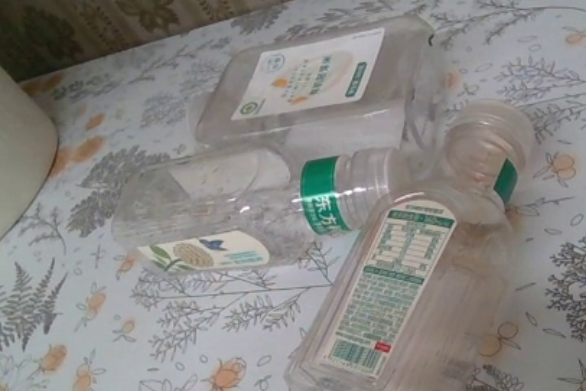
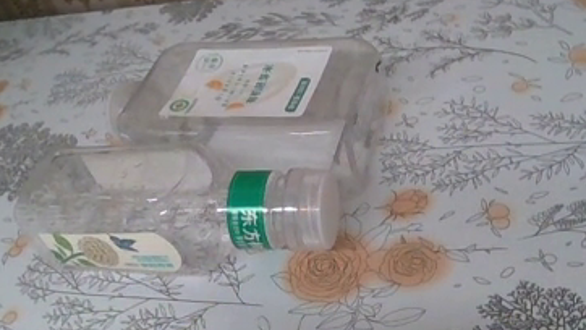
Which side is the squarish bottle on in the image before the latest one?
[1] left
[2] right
[2] right
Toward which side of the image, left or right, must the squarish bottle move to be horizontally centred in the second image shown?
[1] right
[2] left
[1] right
